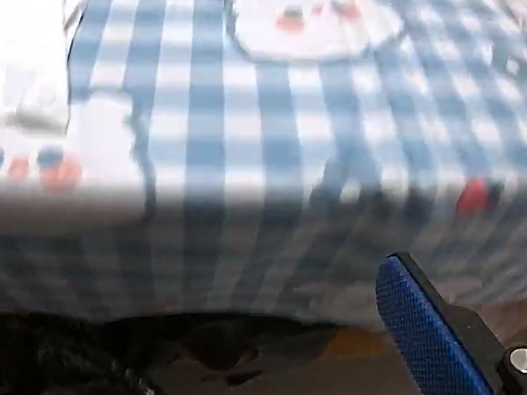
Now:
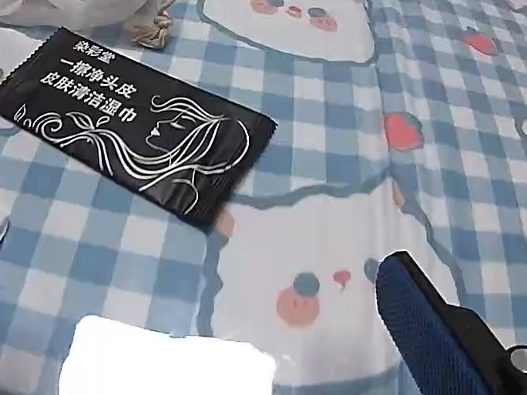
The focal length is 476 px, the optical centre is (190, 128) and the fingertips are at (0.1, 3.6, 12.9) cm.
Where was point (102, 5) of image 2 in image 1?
out of view
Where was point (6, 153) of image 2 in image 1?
out of view
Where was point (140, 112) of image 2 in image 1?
out of view
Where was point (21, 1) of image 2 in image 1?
out of view
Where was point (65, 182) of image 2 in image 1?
out of view
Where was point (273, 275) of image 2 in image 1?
[269, 11]
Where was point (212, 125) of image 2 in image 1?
out of view
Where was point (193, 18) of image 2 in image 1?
out of view
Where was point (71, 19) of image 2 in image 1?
out of view
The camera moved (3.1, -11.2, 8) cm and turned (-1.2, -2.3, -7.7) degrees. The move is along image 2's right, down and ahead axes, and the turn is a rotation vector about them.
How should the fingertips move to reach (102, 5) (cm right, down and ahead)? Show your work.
Match in image 1: out of view, so can't triangulate
Estimated depth ≈ 22.6 cm
Right of the camera ≈ -4.3 cm
Down from the camera ≈ -6.0 cm
Offset = (right, down, depth) − fingertips = (-4.3, -6.0, 22.6) − (0.1, 3.6, 12.9) = (-4.4, -9.6, 9.7) cm
If I closed now, would that point be between the fingertips? no
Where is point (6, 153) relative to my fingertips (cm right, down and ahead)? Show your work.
Match in image 1: out of view, so can't triangulate
Estimated depth ≈ 18.7 cm
Right of the camera ≈ -7.6 cm
Down from the camera ≈ 1.1 cm
Offset = (right, down, depth) − fingertips = (-7.6, 1.1, 18.7) − (0.1, 3.6, 12.9) = (-7.7, -2.5, 5.8) cm
If I closed now, would that point be between the fingertips? no
